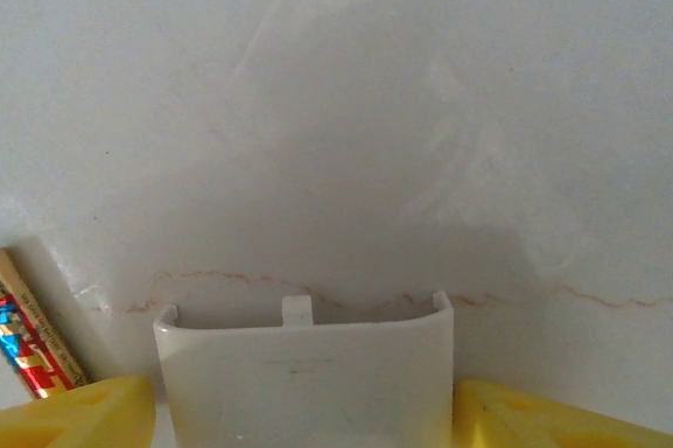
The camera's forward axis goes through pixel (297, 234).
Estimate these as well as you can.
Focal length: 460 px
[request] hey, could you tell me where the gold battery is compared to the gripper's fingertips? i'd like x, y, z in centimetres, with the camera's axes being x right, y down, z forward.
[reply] (-5.5, -1.7, -0.7)
